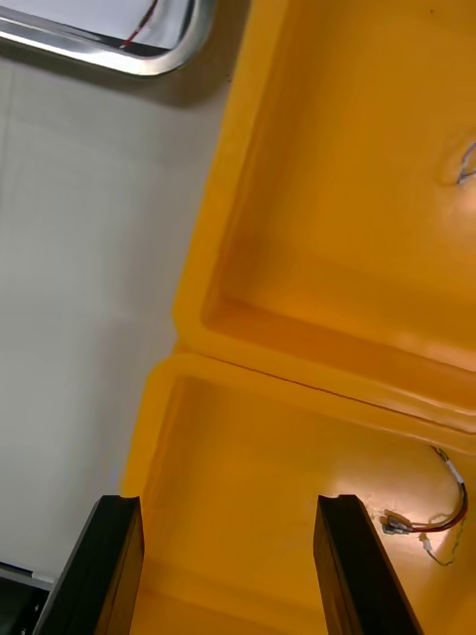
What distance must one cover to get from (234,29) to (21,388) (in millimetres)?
304

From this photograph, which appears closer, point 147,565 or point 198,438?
point 198,438

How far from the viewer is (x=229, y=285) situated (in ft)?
0.93

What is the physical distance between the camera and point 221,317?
25.4cm

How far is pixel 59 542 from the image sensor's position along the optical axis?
37.0 centimetres

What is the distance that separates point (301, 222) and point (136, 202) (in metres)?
0.12

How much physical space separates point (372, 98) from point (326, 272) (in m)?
0.11

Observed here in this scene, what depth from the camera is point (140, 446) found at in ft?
0.83

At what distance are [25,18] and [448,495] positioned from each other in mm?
464

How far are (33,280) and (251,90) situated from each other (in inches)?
8.09

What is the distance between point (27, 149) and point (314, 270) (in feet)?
0.71

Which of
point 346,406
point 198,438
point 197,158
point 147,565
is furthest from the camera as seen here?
point 147,565

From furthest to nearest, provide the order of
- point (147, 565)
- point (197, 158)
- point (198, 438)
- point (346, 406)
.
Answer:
point (147, 565) → point (198, 438) → point (197, 158) → point (346, 406)

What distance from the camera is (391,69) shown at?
0.24 m

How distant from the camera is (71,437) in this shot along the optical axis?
330 millimetres

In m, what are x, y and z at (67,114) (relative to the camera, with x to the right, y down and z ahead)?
(-0.108, -0.135, 0.259)

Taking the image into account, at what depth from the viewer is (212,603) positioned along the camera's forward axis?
374 millimetres

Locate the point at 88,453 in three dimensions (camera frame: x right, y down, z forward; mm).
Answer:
(-120, 117, 333)

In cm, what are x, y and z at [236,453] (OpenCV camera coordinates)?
(0.6, 11.3, 32.4)

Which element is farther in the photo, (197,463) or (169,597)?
(169,597)

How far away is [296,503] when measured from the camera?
333 millimetres

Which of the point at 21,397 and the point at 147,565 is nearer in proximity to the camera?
the point at 21,397

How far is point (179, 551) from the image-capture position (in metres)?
0.36
